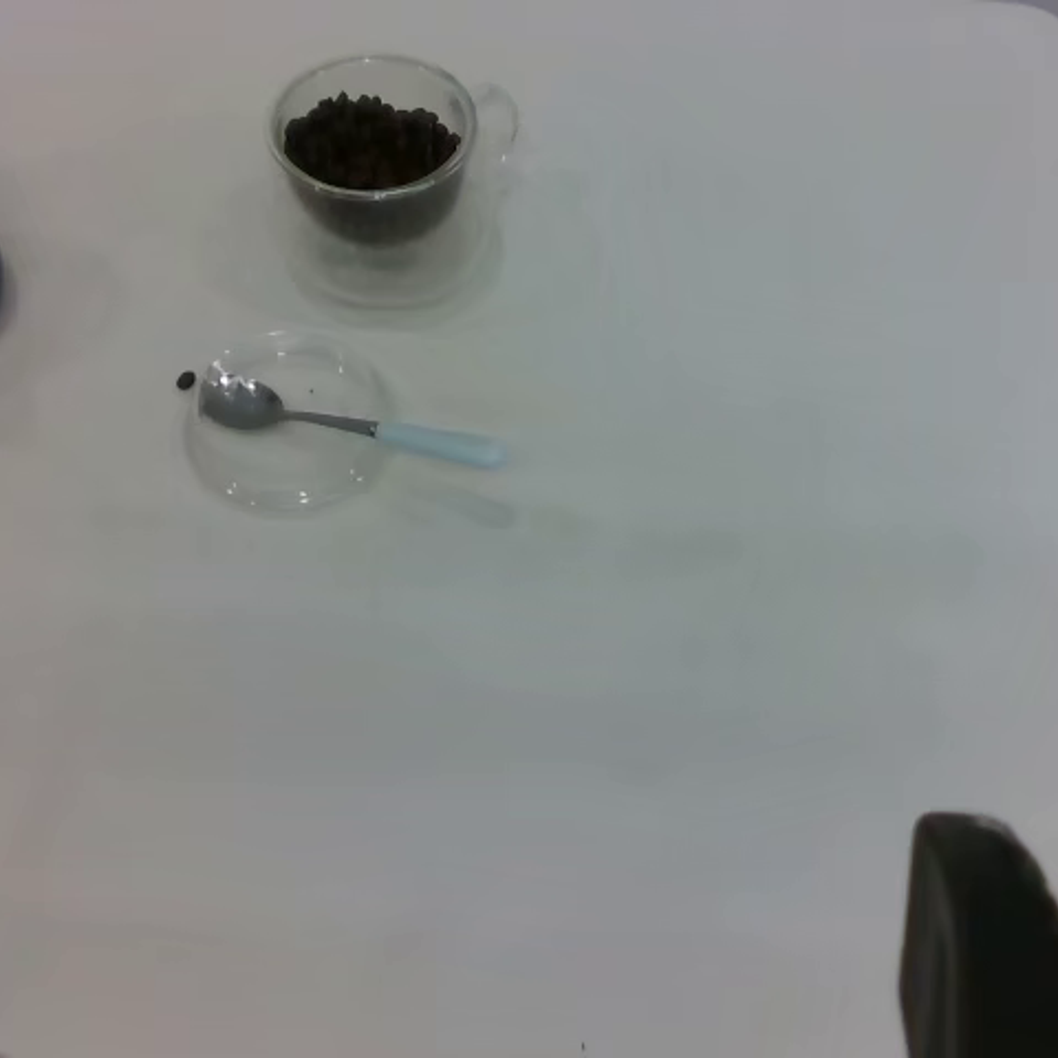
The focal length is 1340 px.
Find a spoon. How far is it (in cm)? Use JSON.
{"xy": [236, 402], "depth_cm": 56.3}
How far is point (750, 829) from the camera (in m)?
0.484
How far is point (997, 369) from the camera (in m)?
0.601
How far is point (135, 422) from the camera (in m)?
0.567
